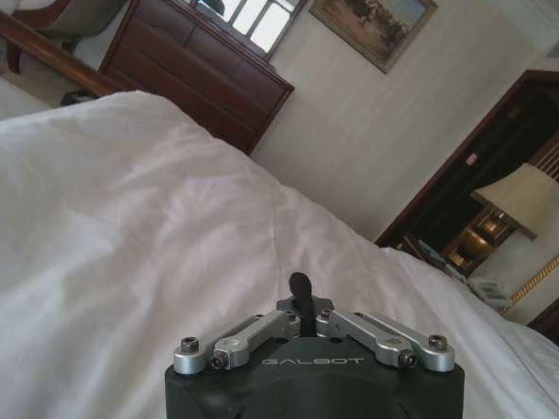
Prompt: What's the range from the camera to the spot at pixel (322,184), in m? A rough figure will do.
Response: 3.41

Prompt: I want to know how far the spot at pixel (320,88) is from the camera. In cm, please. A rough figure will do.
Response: 309

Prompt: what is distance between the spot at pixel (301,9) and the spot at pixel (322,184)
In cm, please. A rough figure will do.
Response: 142

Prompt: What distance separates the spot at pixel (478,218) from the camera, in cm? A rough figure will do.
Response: 237

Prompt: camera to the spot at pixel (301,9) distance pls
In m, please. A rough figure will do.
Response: 2.85

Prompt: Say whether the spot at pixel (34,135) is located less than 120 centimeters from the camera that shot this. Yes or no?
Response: yes

